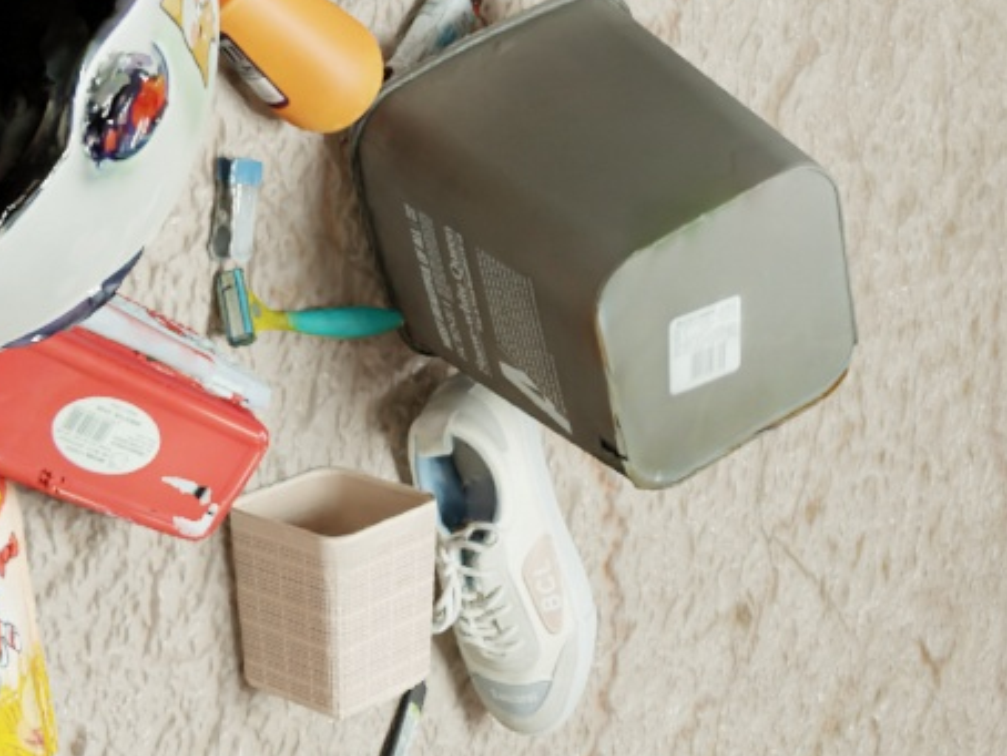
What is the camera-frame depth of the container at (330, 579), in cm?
112.7
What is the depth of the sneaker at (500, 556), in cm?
122.1
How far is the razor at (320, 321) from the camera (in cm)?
113.0
